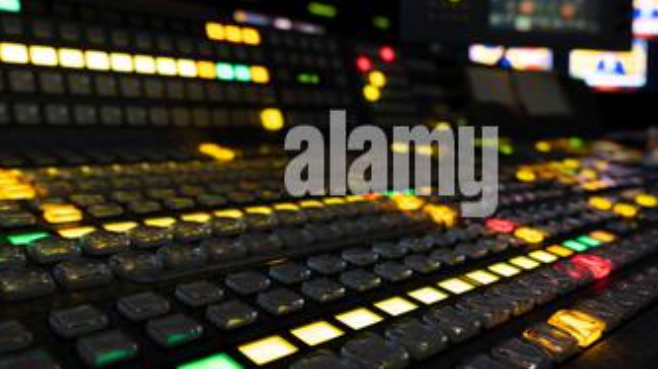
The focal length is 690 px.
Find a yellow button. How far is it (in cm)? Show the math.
Position in the image: (579, 326)
Endpoints: (552, 316), (601, 334)
Apparent span = sqrt((601 - 552)**2 + (334 - 316)**2) = 52 px
Physical span ~ 1.8 cm
Depth = focal length * physical span / apparent span = 690 * 1.8 / 52 = 23.9 cm
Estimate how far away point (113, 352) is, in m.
0.202
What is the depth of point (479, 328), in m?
0.229
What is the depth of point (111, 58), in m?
0.343
